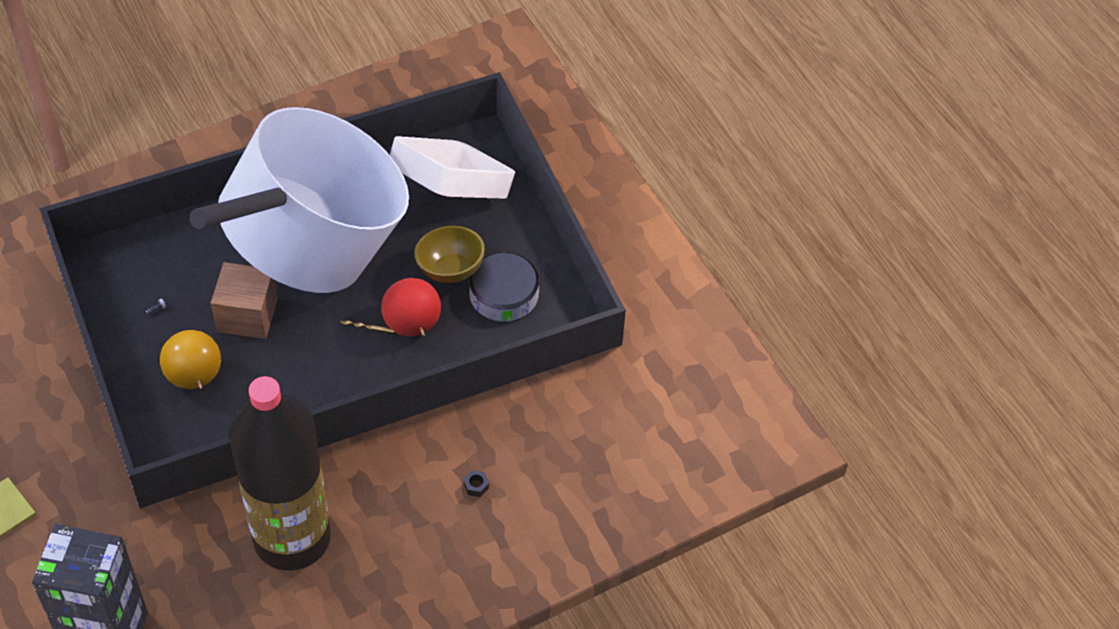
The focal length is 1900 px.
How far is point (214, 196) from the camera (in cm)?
240.7
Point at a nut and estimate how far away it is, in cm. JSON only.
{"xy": [476, 477], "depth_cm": 219.1}
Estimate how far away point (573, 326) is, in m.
2.23
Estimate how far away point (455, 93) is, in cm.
243.5
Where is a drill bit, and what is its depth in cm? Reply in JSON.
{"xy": [369, 327], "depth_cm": 230.3}
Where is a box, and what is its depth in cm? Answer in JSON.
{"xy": [88, 582], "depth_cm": 191.2}
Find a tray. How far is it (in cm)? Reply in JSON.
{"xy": [454, 155], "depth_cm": 243.9}
